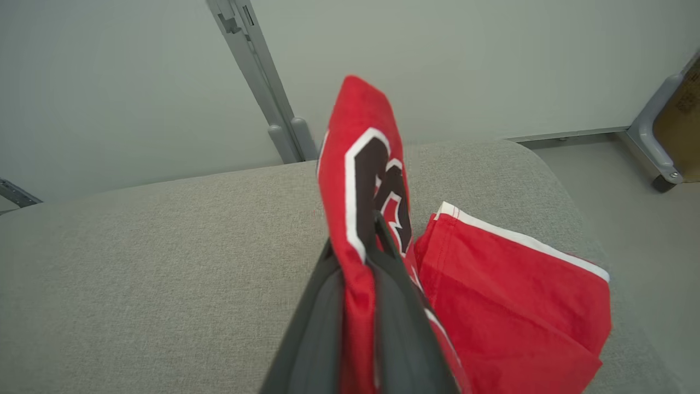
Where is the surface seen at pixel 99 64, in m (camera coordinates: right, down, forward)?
(-0.486, -0.294, 0.494)

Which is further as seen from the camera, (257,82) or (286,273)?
(257,82)

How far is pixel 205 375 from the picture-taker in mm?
241

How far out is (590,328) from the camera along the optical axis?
0.597 feet

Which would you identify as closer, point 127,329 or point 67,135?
point 127,329

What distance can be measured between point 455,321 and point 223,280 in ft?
0.776

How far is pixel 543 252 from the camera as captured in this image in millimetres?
217

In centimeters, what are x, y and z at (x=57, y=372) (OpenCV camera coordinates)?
(-30.7, 16.3, 25.9)

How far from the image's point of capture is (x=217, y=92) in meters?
0.560

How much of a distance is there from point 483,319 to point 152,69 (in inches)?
26.88

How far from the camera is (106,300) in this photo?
0.988 ft

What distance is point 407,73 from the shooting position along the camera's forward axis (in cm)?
54.1

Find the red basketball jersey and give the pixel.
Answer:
(360, 163)

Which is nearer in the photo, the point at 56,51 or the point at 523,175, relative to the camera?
the point at 523,175

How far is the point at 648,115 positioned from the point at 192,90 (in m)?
1.066

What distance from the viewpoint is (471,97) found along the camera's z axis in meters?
0.585

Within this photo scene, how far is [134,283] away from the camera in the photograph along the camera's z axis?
0.308 metres

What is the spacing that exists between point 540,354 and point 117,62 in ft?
2.502
